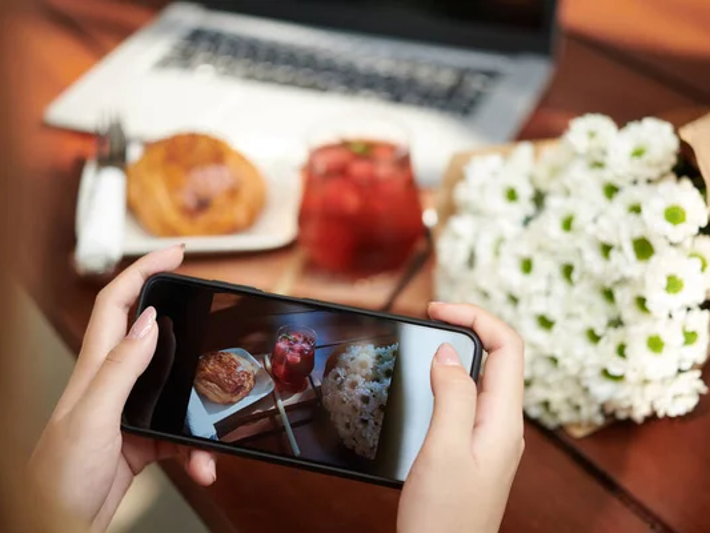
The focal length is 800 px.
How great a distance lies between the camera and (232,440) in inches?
20.9

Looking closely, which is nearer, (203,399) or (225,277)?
(203,399)

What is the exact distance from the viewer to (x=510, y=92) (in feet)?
3.23

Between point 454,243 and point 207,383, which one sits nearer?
point 207,383

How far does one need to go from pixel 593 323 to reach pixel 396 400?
17 centimetres

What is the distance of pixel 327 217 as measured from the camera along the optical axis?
0.72 m

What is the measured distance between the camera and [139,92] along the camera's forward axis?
38.4 inches

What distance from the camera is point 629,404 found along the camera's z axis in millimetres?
587

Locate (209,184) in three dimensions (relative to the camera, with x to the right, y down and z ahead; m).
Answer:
(-0.14, -0.08, 0.75)

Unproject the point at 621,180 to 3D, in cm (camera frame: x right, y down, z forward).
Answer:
(21, -7, 62)

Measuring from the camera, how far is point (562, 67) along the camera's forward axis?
3.43 ft

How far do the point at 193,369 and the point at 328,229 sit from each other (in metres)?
0.23

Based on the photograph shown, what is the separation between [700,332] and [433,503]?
0.81ft

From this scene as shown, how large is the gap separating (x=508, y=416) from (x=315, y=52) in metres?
0.69

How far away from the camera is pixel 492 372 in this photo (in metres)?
0.52

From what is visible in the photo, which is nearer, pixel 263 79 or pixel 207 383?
pixel 207 383

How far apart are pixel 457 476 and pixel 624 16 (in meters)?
0.90

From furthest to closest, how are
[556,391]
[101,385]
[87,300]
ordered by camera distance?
1. [87,300]
2. [556,391]
3. [101,385]

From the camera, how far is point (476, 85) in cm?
101

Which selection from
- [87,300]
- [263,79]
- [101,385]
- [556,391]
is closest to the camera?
[101,385]

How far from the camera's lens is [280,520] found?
0.57m

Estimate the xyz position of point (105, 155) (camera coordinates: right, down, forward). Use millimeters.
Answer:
(-249, -111, 810)

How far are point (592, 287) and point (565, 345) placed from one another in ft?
0.16
